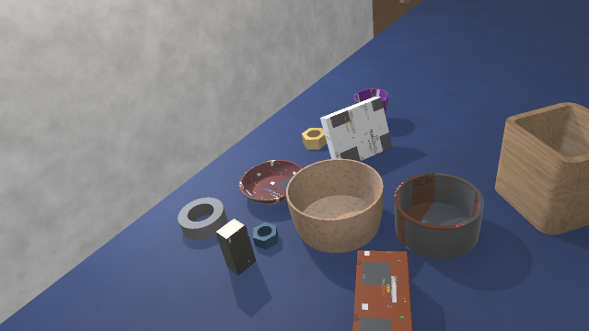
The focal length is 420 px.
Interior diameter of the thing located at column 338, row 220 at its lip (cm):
9.9
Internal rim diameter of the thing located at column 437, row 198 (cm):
7.8
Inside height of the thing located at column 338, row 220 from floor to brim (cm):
5.0
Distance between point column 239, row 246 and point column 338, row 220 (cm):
10.3
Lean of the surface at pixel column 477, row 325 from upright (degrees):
90
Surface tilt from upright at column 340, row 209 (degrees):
90
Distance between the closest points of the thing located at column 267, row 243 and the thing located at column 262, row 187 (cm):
3.0
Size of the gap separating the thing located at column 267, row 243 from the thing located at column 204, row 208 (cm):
4.5
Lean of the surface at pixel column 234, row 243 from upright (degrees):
0
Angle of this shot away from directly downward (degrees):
55
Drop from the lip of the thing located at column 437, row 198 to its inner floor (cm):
3.8
